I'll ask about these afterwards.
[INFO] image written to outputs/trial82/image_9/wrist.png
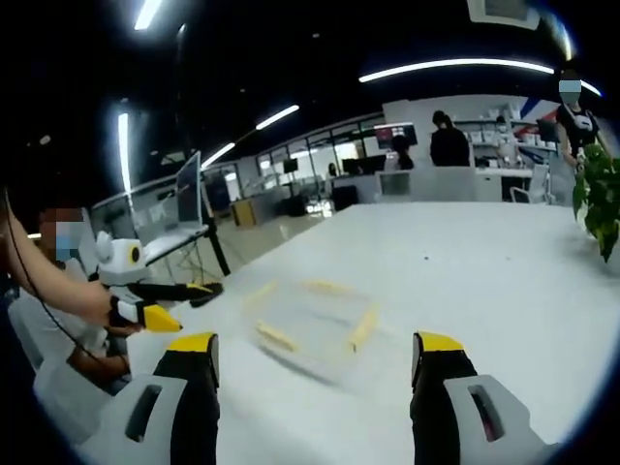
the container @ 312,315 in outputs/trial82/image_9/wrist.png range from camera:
33.9cm.
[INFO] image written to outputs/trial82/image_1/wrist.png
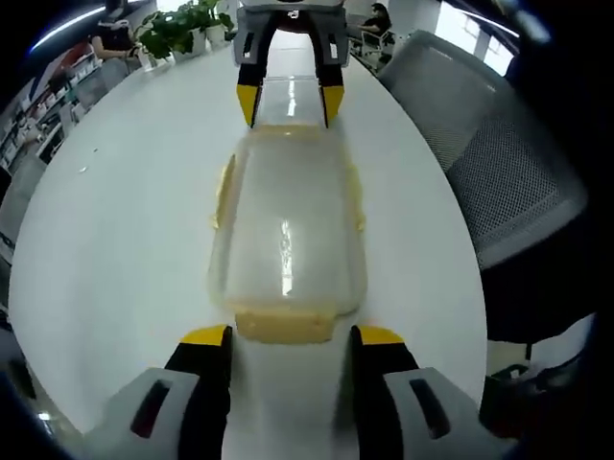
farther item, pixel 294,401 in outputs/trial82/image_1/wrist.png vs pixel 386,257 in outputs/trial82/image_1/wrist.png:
Pixel 386,257 in outputs/trial82/image_1/wrist.png.
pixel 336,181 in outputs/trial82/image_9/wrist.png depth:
445.9cm.
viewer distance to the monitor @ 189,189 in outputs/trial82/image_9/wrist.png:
61.3cm.
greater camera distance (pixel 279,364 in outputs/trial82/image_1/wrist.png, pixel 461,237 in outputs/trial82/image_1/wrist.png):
Pixel 461,237 in outputs/trial82/image_1/wrist.png.
